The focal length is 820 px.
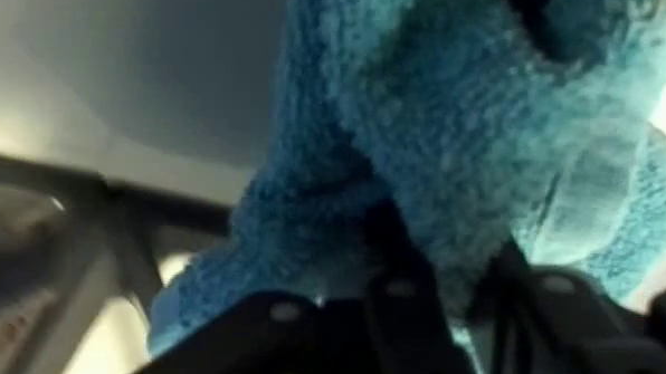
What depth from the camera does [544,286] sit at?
131 mm

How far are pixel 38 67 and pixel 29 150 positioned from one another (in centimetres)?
2.3

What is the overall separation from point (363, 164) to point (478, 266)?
0.03 metres

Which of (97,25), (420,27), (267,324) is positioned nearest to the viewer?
(267,324)

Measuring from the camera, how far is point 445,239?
138 mm

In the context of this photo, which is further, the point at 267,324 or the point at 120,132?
the point at 120,132

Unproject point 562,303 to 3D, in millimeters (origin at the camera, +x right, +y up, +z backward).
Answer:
(34, -17, -126)

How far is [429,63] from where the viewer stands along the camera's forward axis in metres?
0.14

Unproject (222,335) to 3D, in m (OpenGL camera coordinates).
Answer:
(-0.015, -0.021, -0.115)

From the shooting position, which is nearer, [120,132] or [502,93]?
[502,93]

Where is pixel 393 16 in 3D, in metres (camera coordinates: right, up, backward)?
(0.010, 0.029, -0.136)

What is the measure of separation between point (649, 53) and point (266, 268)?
0.247ft

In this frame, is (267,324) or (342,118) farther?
(342,118)

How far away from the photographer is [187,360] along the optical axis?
109mm

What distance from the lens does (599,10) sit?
0.443ft

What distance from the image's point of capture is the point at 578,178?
0.14 metres

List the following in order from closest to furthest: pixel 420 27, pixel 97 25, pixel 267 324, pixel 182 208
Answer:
pixel 267 324 → pixel 420 27 → pixel 97 25 → pixel 182 208

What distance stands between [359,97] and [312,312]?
0.125 feet

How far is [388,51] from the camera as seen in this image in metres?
0.14

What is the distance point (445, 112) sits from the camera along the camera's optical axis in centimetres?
13.4

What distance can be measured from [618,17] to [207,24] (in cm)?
10.1

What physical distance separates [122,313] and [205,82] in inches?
3.21

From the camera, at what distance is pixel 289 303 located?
0.12m
